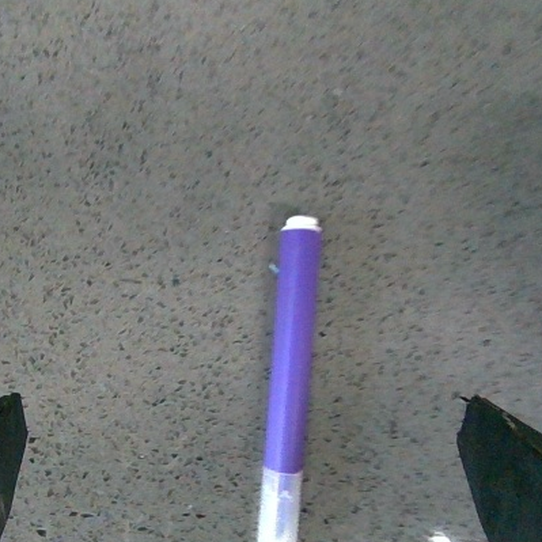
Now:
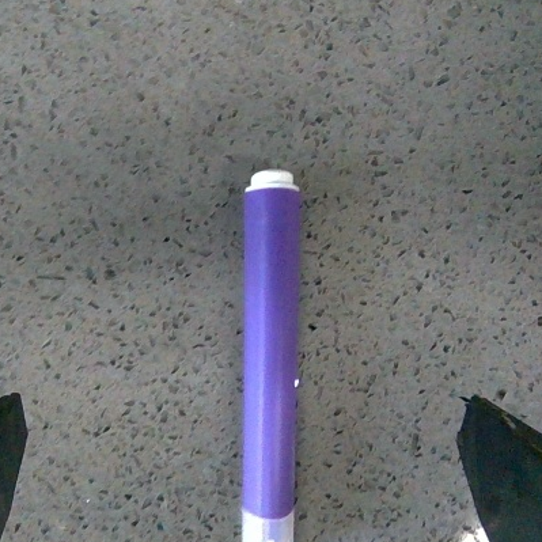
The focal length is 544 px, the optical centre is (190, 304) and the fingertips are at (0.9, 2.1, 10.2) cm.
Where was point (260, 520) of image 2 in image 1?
[278, 476]
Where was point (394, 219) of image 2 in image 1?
[385, 259]
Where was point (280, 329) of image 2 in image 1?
[301, 334]
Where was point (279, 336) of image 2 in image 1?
[300, 339]
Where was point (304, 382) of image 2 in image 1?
[314, 375]
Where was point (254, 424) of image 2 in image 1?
[278, 403]
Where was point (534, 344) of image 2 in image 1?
[481, 359]
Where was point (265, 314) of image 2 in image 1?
[292, 322]
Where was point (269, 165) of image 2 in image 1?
[299, 212]
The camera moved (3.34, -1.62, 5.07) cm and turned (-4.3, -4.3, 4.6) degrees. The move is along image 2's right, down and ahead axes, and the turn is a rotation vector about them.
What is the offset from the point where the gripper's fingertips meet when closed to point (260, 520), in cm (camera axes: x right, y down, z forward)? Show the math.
Same point in image 1: (278, 476)
Lens distortion: small
With the camera's turn undone = (278, 476) rotated by (4.3, 4.3, -4.6) degrees = (330, 425)
Disparity in y = 425 - 520 = -95 px
Pixels from centre = 425 - 304 = 121 px
Depth = (focal length × move down - pixels from centre × move ahead) / disparity = (544 × (-1.62) - 121 × 5.07) / (-95) = (-881.28 - 613.47) / (-95) = -1494.75 / (-95) = 15.7 cm
Right of the camera = (x - centre x) × depth / focal length = (260 - 190) × 15.7 / 544 = 2.0 cm
Down from the camera = (y - centre y) × depth / focal length = (520 - 304) × 15.7 / 544 = 6.2 cm
From the fingertips = (right, down, depth) - fingertips = (2.0, 6.2, 15.7) - (0.9, 2.1, 10.2) = (1.1, 4.1, 5.5) cm
Between the fingers? no
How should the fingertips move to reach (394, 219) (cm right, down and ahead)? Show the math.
Same point in image 1: (385, 259)
Lens distortion: small
With the camera's turn undone = (385, 259) rotated by (4.3, 4.3, -4.6) degrees = (429, 198)
Disparity in x = 429 - 394 = 35 px
Pixels from centre = 429 - 190 = 239 px
Depth = (focal length × move right - pixels from centre × move ahead) / disparity = (544 × 3.34 - 239 × 5.07) / 35 = (1816.96 - 1211.73) / 35 = 605.23 / 35 = 17.3 cm
Right of the camera = (x - centre x) × depth / focal length = (394 - 190) × 17.3 / 544 = 6.5 cm
Down from the camera = (y - centre y) × depth / focal length = (219 - 304) × 17.3 / 544 = -2.7 cm
From the fingertips = (right, down, depth) - fingertips = (6.5, -2.7, 17.3) - (0.9, 2.1, 10.2) = (5.6, -4.8, 7.1) cm
Between the fingers? no
